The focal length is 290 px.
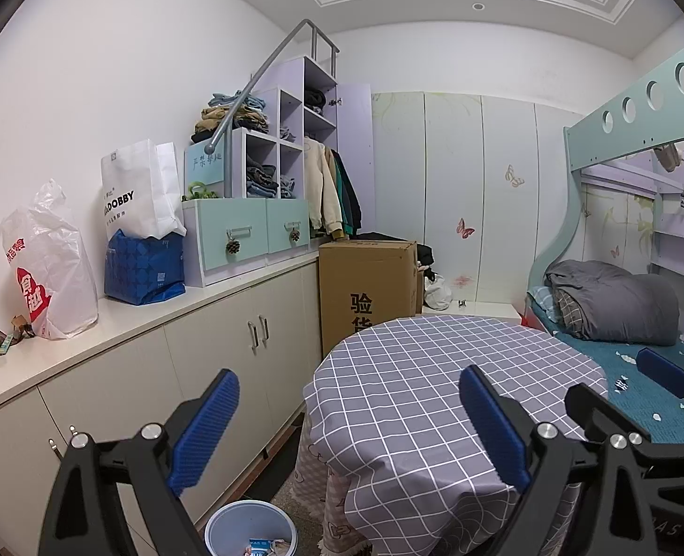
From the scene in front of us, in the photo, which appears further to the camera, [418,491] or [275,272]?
[275,272]

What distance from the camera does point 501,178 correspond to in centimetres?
164.9

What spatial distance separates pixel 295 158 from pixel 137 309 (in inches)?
45.05

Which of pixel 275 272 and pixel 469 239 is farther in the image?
pixel 469 239

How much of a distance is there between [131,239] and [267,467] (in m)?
1.026

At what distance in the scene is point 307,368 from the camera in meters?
1.402

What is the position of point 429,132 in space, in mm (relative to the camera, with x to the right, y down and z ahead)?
(599, -1014, 1748)

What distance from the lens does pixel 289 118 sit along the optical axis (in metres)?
1.443

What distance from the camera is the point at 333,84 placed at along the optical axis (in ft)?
5.793

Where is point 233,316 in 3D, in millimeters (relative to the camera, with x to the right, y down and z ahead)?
(-358, 124, 898)

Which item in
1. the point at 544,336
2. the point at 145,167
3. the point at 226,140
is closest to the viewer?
the point at 544,336

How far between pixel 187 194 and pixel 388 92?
1.551 metres

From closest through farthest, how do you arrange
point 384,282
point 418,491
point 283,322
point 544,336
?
point 418,491, point 544,336, point 283,322, point 384,282

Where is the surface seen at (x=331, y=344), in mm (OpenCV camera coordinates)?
(-54, 349, 1497)

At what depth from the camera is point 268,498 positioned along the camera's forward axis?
0.846 m

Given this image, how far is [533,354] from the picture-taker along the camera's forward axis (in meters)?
0.510

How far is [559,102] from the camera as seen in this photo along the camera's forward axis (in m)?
1.347

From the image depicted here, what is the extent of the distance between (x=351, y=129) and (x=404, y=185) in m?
0.549

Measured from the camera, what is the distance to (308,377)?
4.700ft

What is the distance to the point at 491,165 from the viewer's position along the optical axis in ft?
5.435

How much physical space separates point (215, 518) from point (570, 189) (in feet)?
8.141

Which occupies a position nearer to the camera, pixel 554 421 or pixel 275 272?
pixel 554 421

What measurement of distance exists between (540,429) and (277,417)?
50.33 inches
